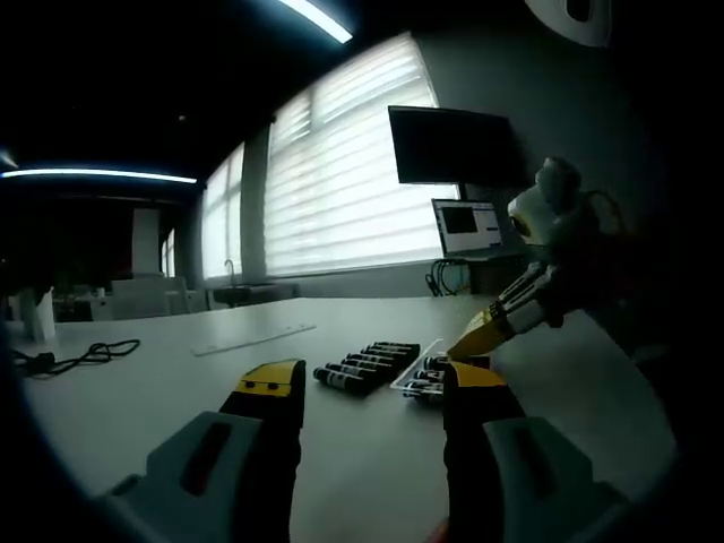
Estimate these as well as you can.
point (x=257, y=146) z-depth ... 2138 mm.
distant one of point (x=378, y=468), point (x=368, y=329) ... Point (x=368, y=329).
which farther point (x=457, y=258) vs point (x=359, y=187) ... Point (x=359, y=187).
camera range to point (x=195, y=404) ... 182 mm.
